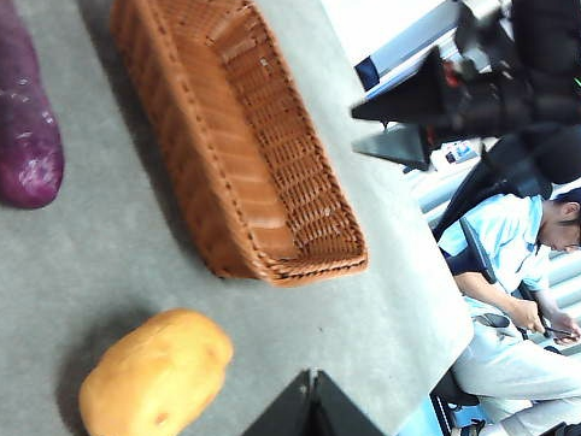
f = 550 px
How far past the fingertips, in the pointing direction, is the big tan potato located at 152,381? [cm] The axial distance from the jaws to the big tan potato located at 152,381 is 10.9 cm.
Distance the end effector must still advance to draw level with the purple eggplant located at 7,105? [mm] Ignoring sideways offset, the purple eggplant located at 7,105 is ahead of the fingertips along the approach axis by 177 mm.
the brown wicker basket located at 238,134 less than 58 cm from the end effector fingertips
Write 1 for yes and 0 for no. 1
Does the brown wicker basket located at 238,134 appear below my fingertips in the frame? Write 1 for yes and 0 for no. 0.
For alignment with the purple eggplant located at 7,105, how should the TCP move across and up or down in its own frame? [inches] The sideways and vertical offset from the gripper's axis to the purple eggplant located at 7,105 is 6.0 in left and 2.2 in up.
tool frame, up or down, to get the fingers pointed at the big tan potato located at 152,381 In the tool frame, pointing straight at the big tan potato located at 152,381 requires the gripper to move down.
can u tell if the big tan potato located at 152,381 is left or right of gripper The big tan potato located at 152,381 is positioned to the gripper's left.
